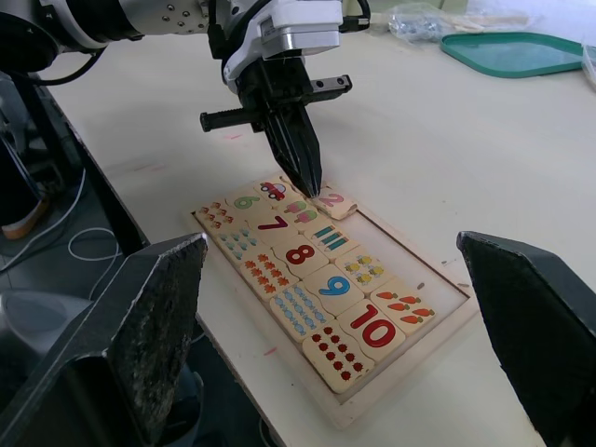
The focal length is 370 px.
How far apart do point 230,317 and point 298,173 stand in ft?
0.374

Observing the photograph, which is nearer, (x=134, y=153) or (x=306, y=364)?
(x=306, y=364)

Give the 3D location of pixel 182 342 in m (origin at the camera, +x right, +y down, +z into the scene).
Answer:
(-0.027, 0.027, 0.084)

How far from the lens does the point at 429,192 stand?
0.318 metres

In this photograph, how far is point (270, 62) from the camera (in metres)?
0.257

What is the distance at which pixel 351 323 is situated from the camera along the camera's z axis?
0.217 m

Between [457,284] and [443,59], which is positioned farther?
[443,59]

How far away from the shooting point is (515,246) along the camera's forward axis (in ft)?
0.259

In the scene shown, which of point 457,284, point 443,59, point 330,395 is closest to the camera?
point 330,395

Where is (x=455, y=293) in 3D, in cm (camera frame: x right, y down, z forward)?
(10.4, 4.6, 23.8)

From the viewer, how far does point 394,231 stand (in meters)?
0.280

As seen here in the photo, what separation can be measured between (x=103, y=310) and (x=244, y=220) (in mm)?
222

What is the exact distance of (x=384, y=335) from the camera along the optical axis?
0.692 feet

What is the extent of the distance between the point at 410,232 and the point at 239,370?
161mm

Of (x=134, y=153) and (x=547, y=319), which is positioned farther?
(x=134, y=153)

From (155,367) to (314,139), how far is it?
0.763ft

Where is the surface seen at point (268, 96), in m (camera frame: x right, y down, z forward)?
(-0.021, -0.090, 0.258)

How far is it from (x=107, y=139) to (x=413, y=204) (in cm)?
31.5

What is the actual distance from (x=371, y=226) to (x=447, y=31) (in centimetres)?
52.2

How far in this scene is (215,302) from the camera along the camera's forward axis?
0.761 ft

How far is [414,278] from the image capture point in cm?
24.6

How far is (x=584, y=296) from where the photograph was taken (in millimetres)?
63

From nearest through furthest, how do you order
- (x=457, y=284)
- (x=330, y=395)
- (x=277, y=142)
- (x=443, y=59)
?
(x=330, y=395) < (x=457, y=284) < (x=277, y=142) < (x=443, y=59)
